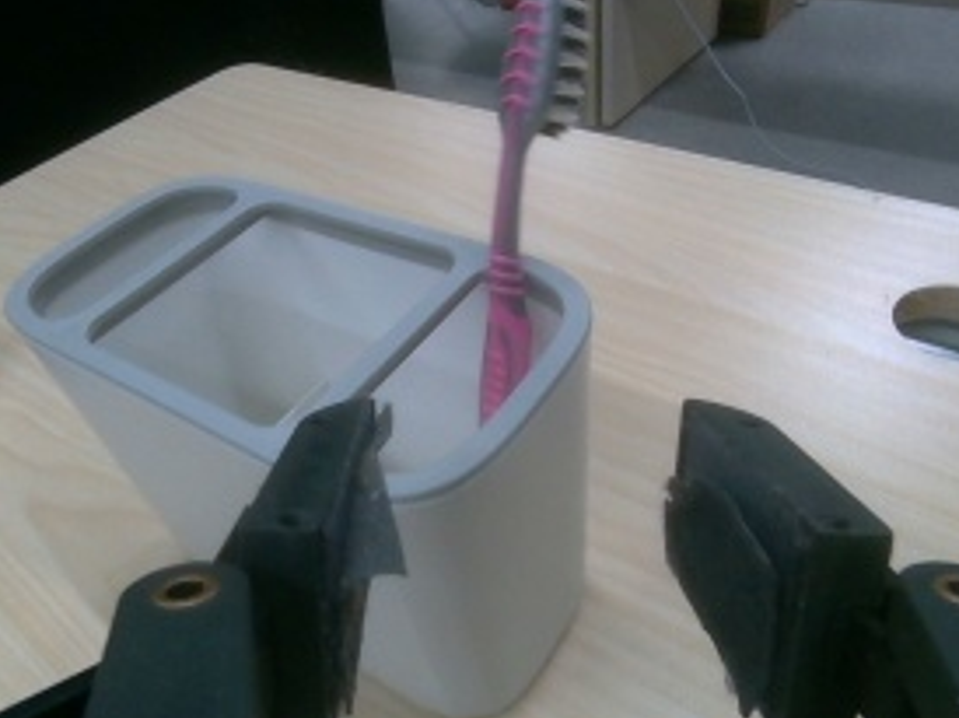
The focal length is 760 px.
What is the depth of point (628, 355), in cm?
31.7
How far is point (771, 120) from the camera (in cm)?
180.3
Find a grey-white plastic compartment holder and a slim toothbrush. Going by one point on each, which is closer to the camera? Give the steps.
Grey-white plastic compartment holder: pixel (243, 302), depth ≈ 24.5 cm
Slim toothbrush: pixel (505, 348), depth ≈ 17.9 cm
Comparison: 17.9 < 24.5
Closer to the camera: slim toothbrush
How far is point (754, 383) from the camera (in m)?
0.30
